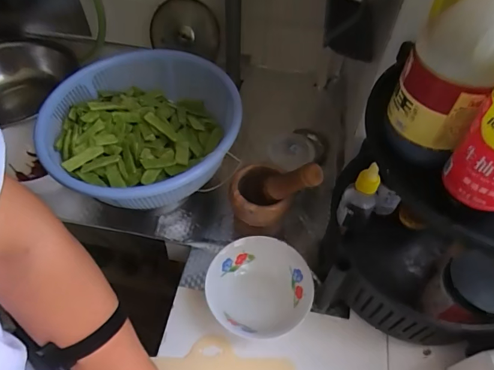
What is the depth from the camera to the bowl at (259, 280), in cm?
58.1
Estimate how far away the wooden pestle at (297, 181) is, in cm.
54.8
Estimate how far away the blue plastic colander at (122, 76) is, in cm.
59.2
